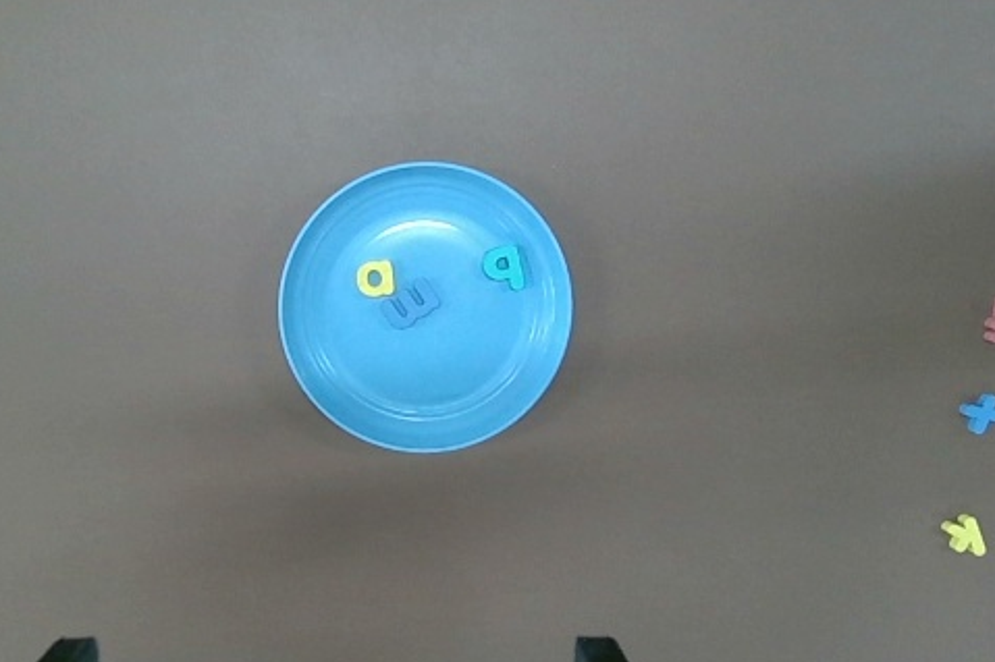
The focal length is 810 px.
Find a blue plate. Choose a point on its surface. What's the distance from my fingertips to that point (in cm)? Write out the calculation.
Where the fingertips would meet: pixel (340, 655), depth ≈ 16.4 cm
Blue plate: pixel (428, 295), depth ≈ 55.9 cm
Forward = object depth − fingertip depth = 55.9 − 16.4 = 39.5 cm
Right of the fingertips ≈ 3.7 cm
Down from the fingertips ≈ -10.1 cm
Straight-line distance = √(forward² + right² + down²) = √(39.5² + 3.7² + (-10.1)²) = 40.9 cm
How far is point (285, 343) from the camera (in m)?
0.541
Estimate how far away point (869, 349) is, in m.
0.578
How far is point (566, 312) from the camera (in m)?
0.545
